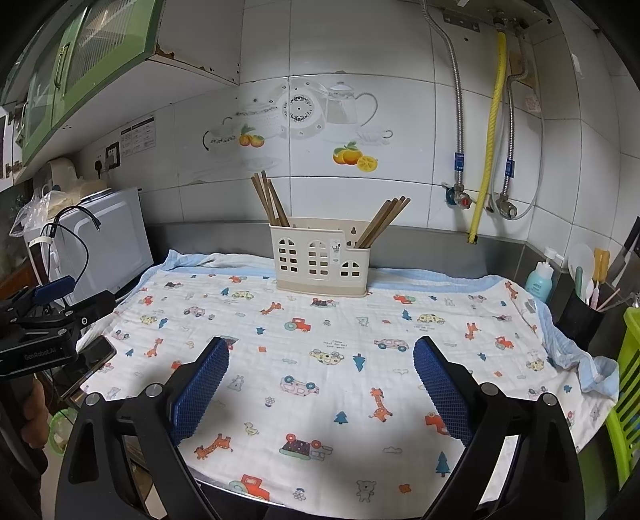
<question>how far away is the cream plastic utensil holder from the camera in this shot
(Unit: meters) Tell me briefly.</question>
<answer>The depth is 0.469 m.</answer>
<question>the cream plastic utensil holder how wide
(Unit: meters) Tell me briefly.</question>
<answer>It's about 0.188 m across.</answer>
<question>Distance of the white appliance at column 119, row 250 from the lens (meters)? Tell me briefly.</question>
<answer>It's roughly 0.480 m from the lens.</answer>
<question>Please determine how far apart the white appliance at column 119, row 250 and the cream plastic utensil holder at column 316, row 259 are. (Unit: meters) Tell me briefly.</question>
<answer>About 0.514 m, straight-line.</answer>
